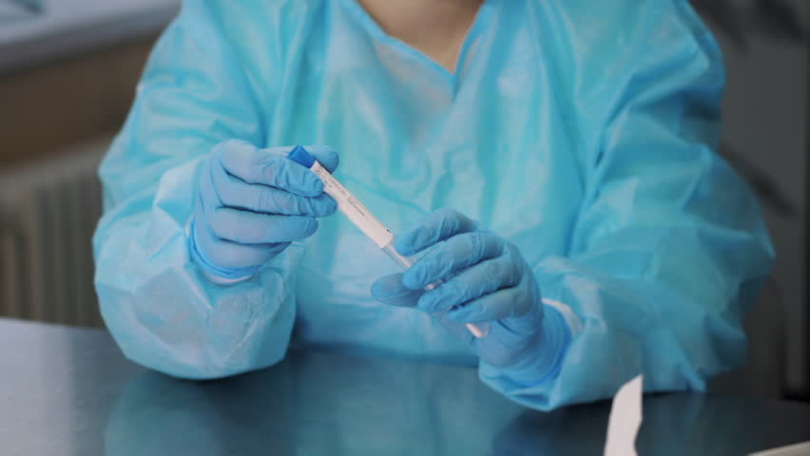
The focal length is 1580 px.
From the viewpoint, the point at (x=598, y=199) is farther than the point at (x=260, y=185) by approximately 21.6 centimeters.
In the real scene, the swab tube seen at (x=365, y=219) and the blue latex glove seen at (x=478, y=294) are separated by 9.3 centimeters, point to point.
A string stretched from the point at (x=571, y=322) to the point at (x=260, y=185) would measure 25.6 centimeters.
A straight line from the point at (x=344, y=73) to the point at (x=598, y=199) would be 22.0 centimeters long.
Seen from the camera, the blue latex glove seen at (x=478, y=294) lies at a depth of 101.9 centimeters.
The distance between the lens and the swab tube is 98.6 centimeters.
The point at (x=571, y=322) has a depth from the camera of 112.1 centimeters.
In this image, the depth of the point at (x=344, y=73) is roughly 121.6 centimeters.
